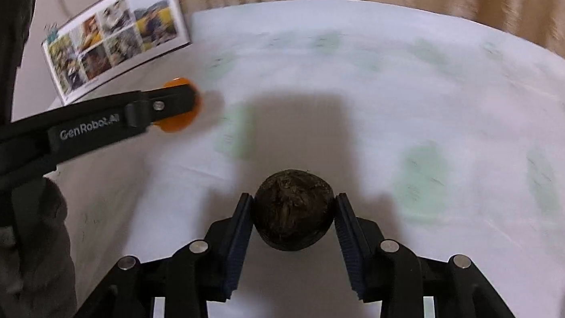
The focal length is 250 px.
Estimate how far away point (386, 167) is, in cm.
16.3
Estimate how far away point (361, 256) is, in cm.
7.5
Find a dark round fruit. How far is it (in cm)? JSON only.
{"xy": [293, 202], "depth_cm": 10.6}
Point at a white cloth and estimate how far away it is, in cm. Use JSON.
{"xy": [458, 135], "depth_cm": 17.0}
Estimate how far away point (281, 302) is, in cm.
11.3
